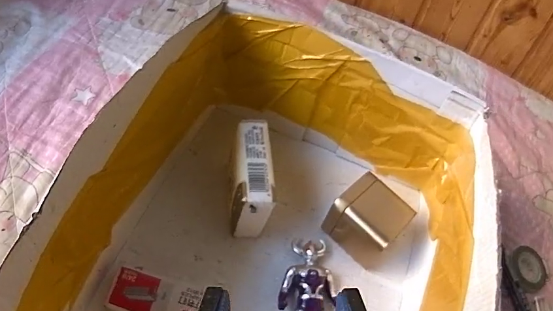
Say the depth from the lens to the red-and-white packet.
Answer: 253 mm
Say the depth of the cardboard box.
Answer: 252 mm
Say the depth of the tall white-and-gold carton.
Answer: 276 mm
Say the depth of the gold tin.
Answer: 286 mm
